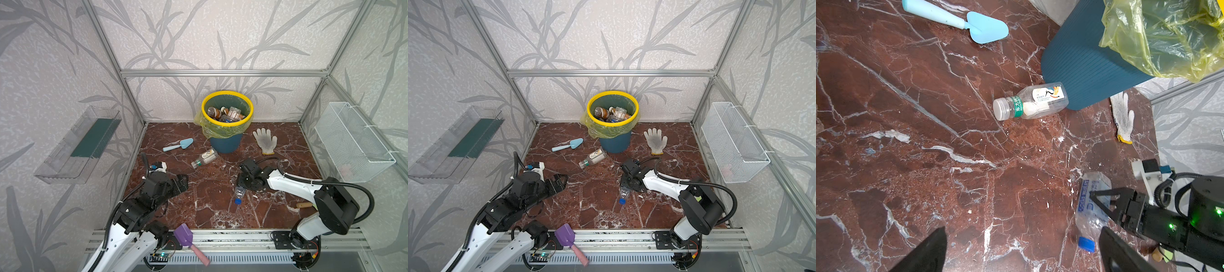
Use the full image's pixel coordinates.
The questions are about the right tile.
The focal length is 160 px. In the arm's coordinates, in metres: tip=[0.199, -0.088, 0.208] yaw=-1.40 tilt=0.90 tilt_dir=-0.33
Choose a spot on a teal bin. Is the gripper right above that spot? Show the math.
Teal bin: pixel (1080, 63)
Spot straight below the gripper: (955, 213)
Error right in the picture ≈ 0.198 m
Error up in the picture ≈ 0.271 m
Picture right, in the arm's axes = (cos(yaw), sin(yaw)) = (cos(-1.40), sin(-1.40)) = (0.170, -0.985)
Picture up, in the arm's axes = (-sin(yaw), cos(yaw)) = (0.985, 0.170)
Move = error right · picture right + error up · picture up = 0.198 · (0.170, -0.985) + 0.271 · (0.985, 0.170) = (0.301, -0.149) m
New position = tip + move = (0.199, -0.088) + (0.301, -0.149) = (0.500, -0.237) m
Length of the move = √(0.301² + (-0.149)²) = 0.336 m
Lined up (within 0.02 m)? 0.336 ≥ 0.02, so no
